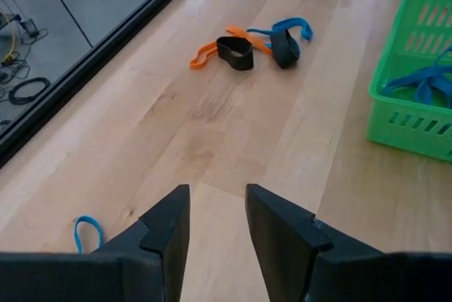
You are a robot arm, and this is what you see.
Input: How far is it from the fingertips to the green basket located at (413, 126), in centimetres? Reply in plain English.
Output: I'd put it at 16.4cm.
